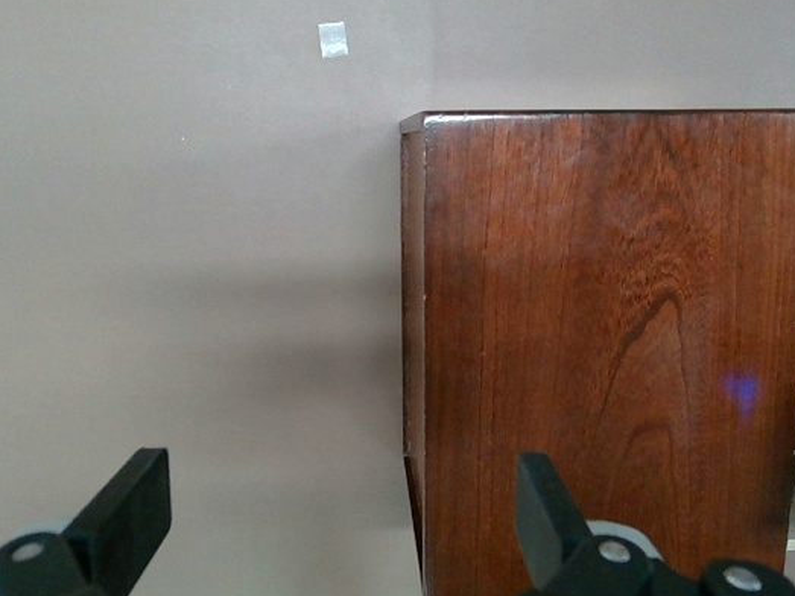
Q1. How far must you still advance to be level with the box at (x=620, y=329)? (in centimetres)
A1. That'd be 21.0 centimetres.

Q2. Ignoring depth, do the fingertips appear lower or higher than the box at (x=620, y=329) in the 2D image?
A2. In the 2D image, the fingertips appear lower than the box at (x=620, y=329).

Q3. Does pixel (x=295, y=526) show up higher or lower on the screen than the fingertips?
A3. In the picture, pixel (x=295, y=526) appears lower than the fingertips.

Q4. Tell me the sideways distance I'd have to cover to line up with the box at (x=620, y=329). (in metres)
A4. About 0.162 metres to the right.

